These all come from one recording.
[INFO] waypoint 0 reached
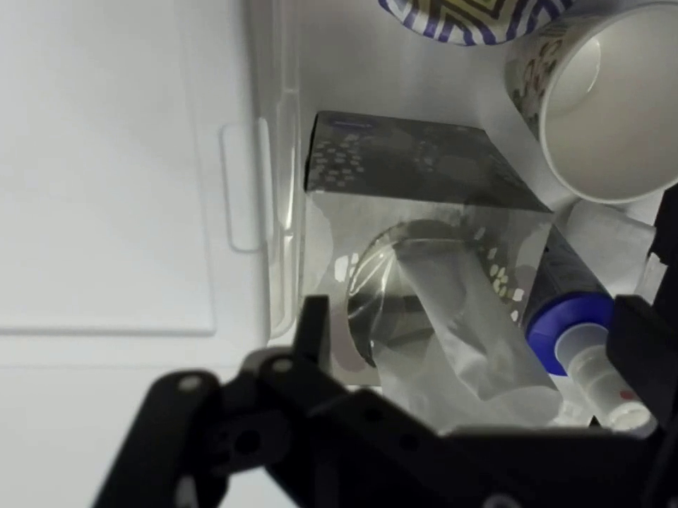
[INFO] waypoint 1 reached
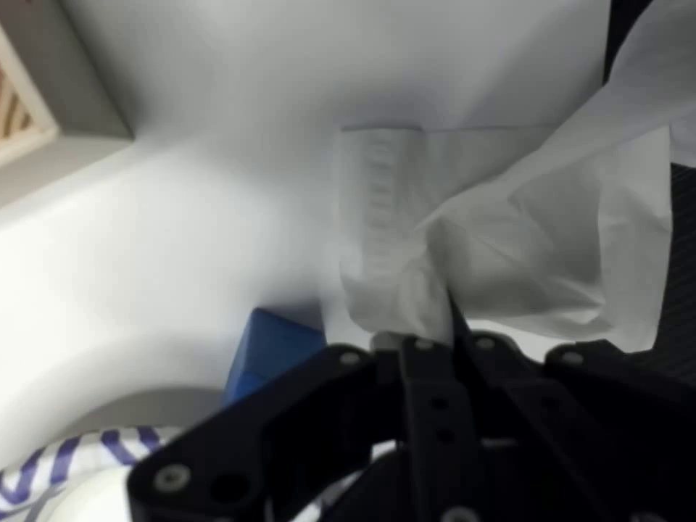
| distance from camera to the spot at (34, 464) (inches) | 6.3 |
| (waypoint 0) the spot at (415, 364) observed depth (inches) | 8.7 |
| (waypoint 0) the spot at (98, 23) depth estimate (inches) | 7.7 |
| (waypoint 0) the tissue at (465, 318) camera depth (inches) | 8.0 |
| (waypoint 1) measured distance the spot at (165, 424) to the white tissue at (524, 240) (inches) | 5.7 |
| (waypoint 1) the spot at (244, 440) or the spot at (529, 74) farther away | spot at (529, 74) |
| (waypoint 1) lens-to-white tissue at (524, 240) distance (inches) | 6.9 |
